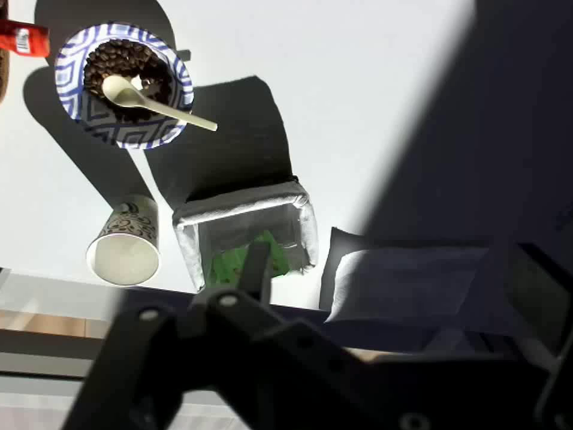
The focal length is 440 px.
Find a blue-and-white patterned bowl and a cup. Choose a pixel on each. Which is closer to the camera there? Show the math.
Blue-and-white patterned bowl: pixel (143, 135), depth ≈ 54.4 cm
Cup: pixel (122, 252), depth ≈ 59.9 cm
Compare the depths: 54.4 < 59.9
Answer: blue-and-white patterned bowl
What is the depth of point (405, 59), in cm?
57.1
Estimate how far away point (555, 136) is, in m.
0.669
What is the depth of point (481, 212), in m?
0.739
